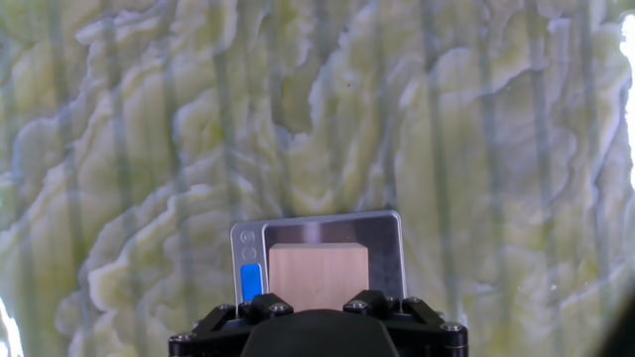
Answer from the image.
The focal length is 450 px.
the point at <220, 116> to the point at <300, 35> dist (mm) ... 86
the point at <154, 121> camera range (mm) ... 341
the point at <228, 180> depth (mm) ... 343
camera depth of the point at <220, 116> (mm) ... 342
